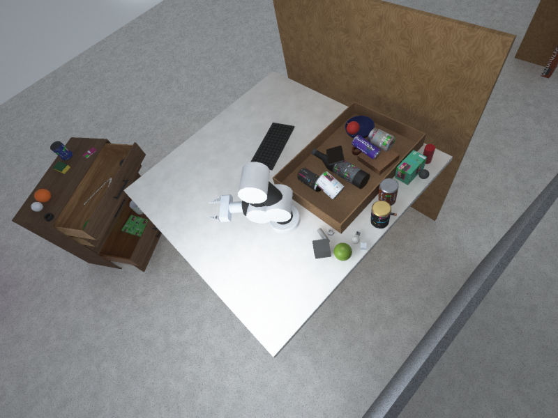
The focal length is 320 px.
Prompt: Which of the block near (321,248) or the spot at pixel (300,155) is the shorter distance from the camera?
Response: The block near (321,248)

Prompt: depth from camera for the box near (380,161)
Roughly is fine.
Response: 1.5 m

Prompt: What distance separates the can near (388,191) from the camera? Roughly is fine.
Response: 1.3 m

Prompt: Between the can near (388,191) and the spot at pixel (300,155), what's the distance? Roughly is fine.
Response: 0.5 m

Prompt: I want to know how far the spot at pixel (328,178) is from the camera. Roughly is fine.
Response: 1.4 m

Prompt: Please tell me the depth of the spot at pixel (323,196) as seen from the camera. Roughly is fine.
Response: 1.5 m

